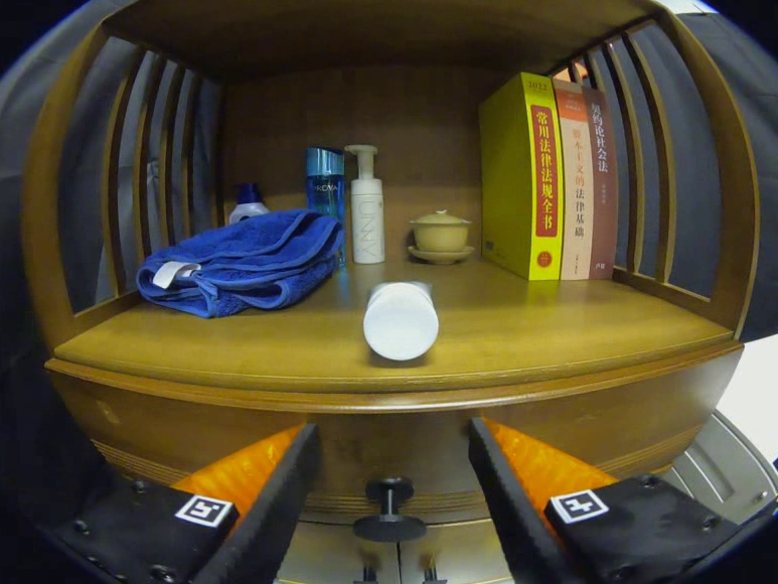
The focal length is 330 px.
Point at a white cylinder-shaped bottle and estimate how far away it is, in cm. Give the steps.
Pixel: (400, 320)
Endpoints: (362, 321), (438, 321)
Size in pixels = 438 − 362 = 76 px
Real size ≈ 3.7 cm
Distance from the camera = focal length × real size / size in pixels = 330 × 3.7 / 76 = 16.1 cm
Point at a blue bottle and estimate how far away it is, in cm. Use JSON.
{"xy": [325, 185], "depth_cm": 39.5}
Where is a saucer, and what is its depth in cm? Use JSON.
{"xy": [442, 256], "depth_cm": 41.8}
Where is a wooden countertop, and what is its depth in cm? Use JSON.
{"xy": [548, 328], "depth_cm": 20.3}
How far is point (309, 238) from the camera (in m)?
0.299
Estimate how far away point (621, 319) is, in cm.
21.2
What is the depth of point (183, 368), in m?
0.154
